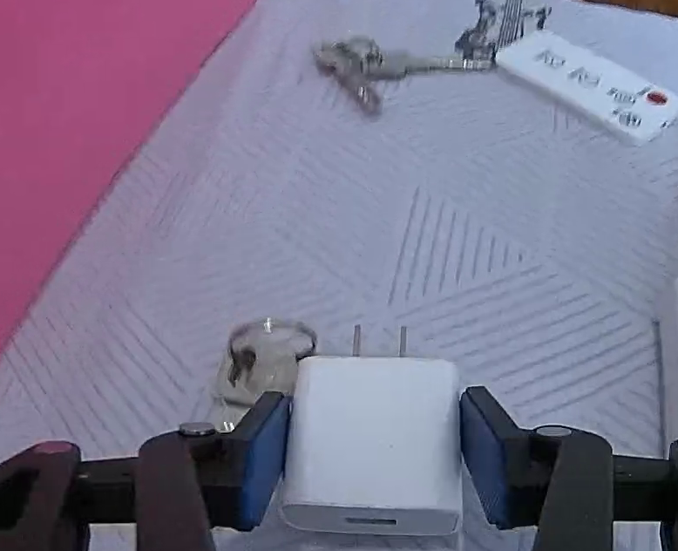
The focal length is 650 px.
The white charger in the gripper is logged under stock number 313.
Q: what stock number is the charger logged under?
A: The charger is logged under stock number 313.
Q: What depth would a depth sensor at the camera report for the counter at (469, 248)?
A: approximately 0.222 m
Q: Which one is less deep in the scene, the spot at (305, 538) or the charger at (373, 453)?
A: the charger at (373, 453)
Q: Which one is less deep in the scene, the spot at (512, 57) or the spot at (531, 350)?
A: the spot at (531, 350)
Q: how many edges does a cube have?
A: A cube has 12 edges.
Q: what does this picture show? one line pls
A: A two-jaw gripper holds a white charger above a light patterned surface with keys and a small white remote fob further back.
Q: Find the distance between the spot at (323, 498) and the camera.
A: approximately 0.120 m
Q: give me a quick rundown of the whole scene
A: A gripper with dark jaws and blue pads is holding a white plug-in charger, prongs pointing away from the camera. Under it is a pale surface patterned with groups of dark lines, with a bright pink area on the left. Some metal keys and a white remote-style fob with a red button are at the top, and a blurry greyish object with a ring shape sits just behind the charger.
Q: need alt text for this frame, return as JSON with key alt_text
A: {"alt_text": "Gripper holding a white wall charger over a pale line-patterned surface, with keys and a white fob in the background"}
